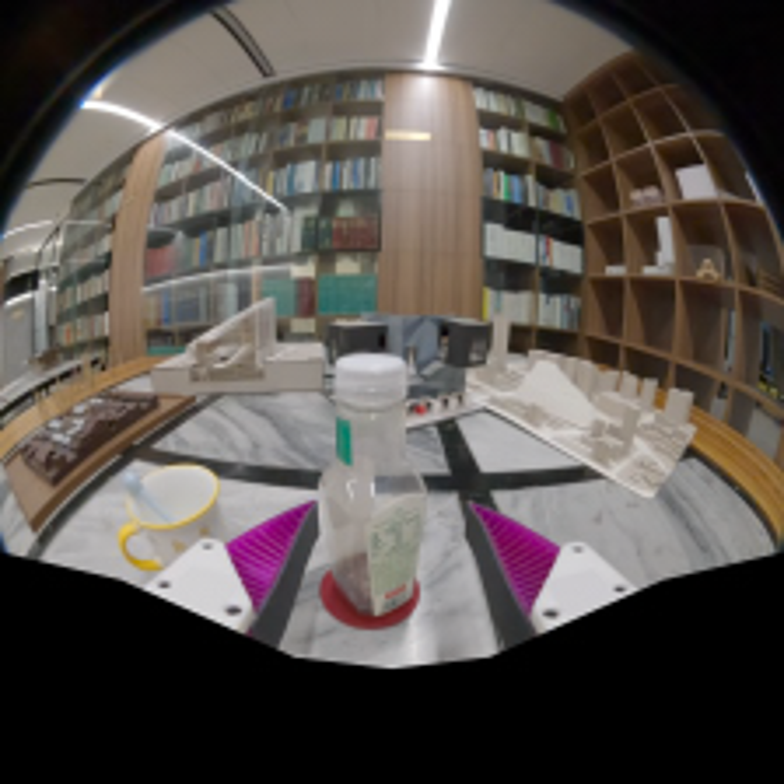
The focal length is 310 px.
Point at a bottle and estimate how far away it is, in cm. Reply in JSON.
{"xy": [372, 498], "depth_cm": 16.4}
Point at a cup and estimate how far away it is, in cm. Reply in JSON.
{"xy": [190, 495], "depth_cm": 23.8}
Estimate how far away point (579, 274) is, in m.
2.077
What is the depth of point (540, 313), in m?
2.180
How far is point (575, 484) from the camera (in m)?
0.385
